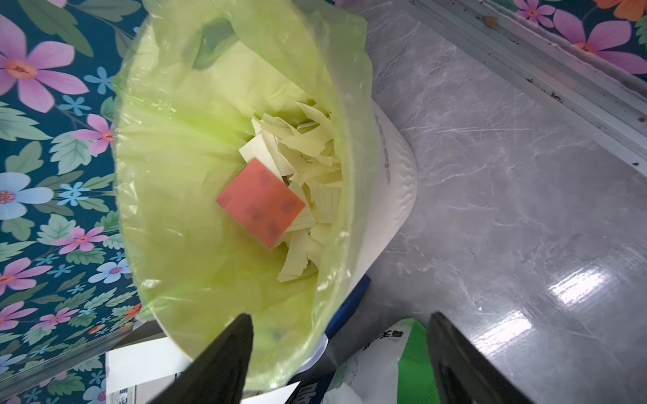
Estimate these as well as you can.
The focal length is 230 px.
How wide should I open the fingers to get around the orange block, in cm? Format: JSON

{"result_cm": 9.3}

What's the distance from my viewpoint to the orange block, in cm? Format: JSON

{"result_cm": 30.3}

